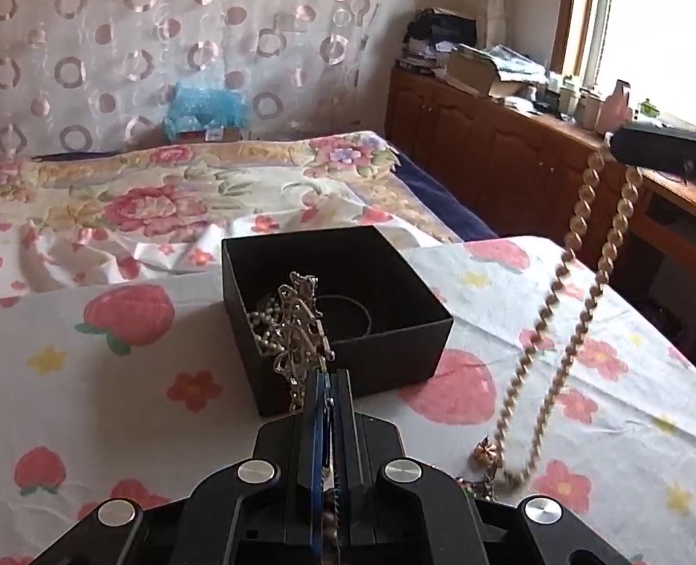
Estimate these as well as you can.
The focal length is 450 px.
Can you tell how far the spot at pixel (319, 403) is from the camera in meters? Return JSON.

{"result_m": 0.11}

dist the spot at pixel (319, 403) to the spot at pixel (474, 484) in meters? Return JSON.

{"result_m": 0.18}

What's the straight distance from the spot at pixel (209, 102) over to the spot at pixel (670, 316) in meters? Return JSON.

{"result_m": 2.18}

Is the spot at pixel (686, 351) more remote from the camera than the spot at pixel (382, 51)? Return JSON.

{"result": false}

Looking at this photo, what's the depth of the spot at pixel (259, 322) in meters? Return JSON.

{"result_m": 0.33}

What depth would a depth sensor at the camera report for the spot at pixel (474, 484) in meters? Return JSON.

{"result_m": 0.24}

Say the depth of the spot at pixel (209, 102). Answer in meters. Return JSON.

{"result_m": 1.87}

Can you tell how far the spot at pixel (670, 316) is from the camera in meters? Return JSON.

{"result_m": 1.42}

